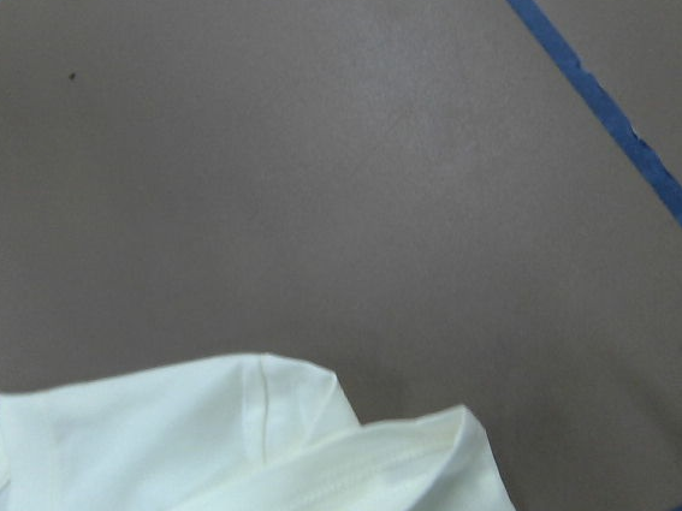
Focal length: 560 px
**So how far away from us is the spot at x=302, y=444 in this picture? A rough figure will do.**
0.23 meters

**Need to know the nearer one: the spot at x=545, y=426 or the spot at x=202, y=97.**
the spot at x=545, y=426

**What depth does the camera see the spot at x=285, y=100 at? A rough figure will do.**
0.27 meters

